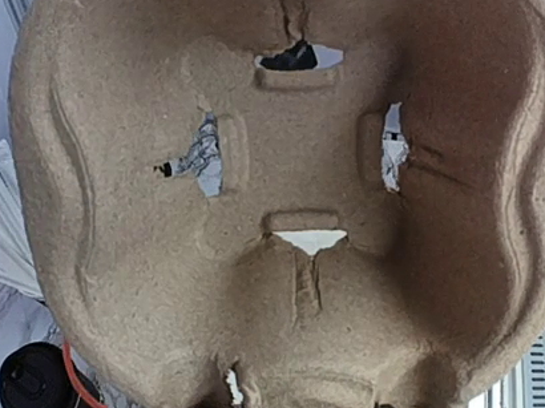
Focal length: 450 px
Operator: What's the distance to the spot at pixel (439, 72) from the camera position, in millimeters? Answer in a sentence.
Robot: The distance from the camera to the spot at pixel (439, 72) is 86 mm.
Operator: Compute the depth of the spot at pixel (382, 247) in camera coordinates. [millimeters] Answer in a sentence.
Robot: The depth of the spot at pixel (382, 247) is 112 mm.
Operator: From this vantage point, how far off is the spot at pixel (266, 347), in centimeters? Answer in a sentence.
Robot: The distance between the lens and the spot at pixel (266, 347) is 9.0 cm.
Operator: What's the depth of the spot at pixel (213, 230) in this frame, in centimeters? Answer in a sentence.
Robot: From where the picture was taken, the spot at pixel (213, 230) is about 11.1 cm away.
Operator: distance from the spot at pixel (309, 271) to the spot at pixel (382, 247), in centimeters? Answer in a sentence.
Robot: The real-world distance between the spot at pixel (309, 271) and the spot at pixel (382, 247) is approximately 2.1 cm.
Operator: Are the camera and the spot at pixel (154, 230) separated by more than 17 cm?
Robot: nope
